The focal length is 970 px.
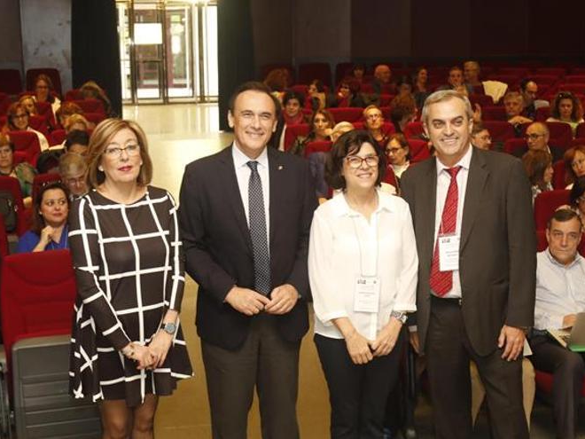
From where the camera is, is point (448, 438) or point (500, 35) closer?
point (448, 438)

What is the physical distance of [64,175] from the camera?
5.63 metres

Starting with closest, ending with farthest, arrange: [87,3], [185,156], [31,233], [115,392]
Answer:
[115,392] < [31,233] < [185,156] < [87,3]

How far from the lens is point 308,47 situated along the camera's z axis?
18.6 m

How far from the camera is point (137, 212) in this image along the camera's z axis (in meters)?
3.35

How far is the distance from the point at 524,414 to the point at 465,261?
0.69 m

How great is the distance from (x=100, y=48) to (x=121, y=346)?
1402cm

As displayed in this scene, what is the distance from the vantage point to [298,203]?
3.49m

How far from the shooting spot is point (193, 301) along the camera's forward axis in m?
6.78

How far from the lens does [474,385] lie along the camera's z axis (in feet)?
13.4

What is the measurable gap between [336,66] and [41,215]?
13.6 meters

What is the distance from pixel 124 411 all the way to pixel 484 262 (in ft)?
4.54

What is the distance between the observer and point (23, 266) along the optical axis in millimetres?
4427

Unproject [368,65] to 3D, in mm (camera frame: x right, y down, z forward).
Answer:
(1464, -2980, 18736)

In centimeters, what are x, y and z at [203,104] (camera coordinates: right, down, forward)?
(-188, -243, 2046)

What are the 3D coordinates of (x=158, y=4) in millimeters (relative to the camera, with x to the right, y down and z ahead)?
(-2828, -4517, 20467)

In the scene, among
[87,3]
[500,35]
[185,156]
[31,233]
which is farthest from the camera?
[500,35]

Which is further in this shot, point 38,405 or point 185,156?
point 185,156

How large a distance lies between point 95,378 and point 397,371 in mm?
1094

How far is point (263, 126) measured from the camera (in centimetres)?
339

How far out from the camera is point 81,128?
26.5 feet

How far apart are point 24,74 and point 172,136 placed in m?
3.93

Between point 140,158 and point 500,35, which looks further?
point 500,35
